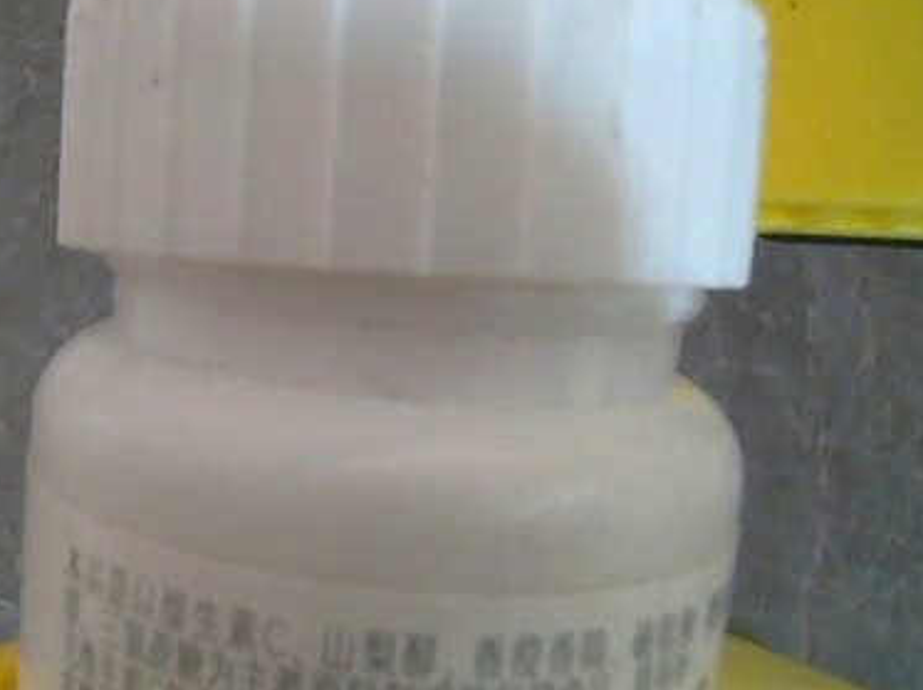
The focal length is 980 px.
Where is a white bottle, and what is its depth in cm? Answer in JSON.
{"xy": [382, 525], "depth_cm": 4.7}
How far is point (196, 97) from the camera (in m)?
0.049
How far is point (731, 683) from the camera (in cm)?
6.9
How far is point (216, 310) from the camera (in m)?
0.052
